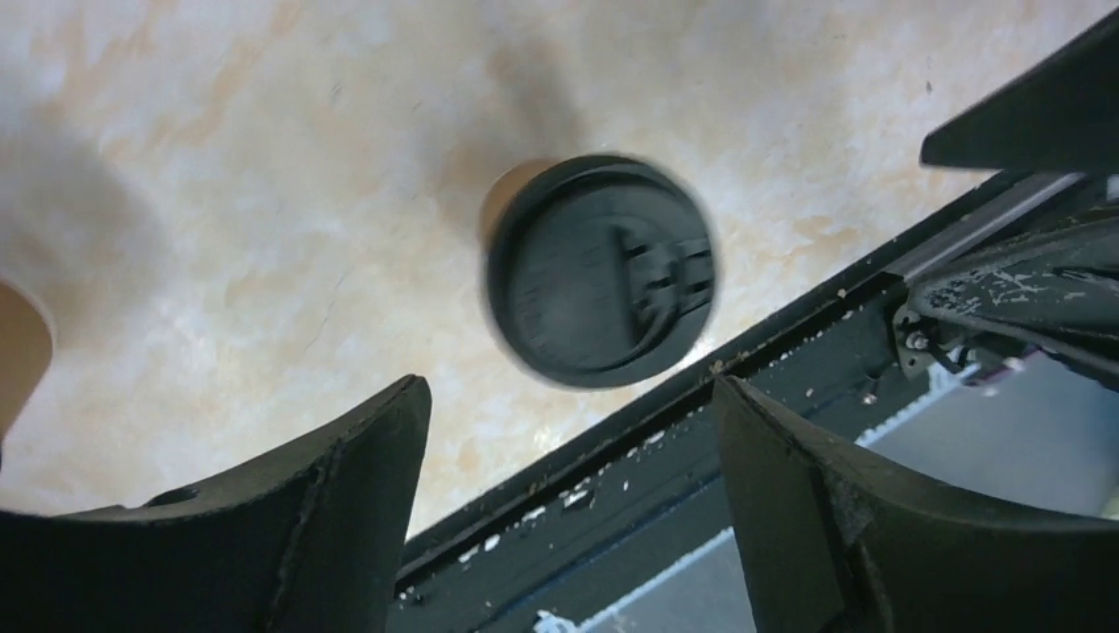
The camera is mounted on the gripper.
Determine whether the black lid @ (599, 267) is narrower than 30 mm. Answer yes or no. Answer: no
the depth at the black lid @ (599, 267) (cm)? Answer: 19.8 cm
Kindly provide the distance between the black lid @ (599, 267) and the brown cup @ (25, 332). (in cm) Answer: 22.1 cm
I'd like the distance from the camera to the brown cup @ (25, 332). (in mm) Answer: 216 mm
